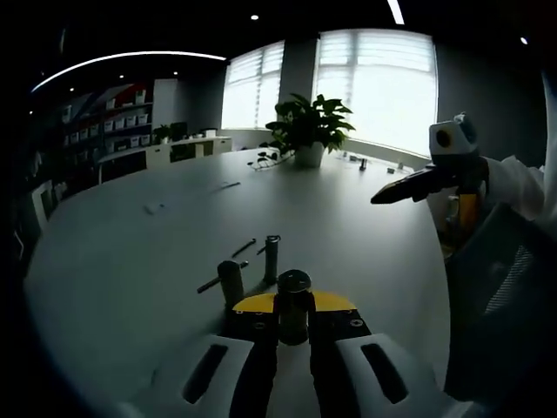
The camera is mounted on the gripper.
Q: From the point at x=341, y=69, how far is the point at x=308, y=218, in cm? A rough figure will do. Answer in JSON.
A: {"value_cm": 269}
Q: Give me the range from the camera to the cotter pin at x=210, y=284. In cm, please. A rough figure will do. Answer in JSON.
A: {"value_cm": 13}
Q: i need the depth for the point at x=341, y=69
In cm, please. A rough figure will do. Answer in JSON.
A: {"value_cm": 197}
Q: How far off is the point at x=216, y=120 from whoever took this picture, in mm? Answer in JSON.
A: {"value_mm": 3926}
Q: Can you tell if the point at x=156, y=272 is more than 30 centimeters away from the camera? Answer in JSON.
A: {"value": false}
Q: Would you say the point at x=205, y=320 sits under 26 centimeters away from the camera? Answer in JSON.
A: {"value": true}
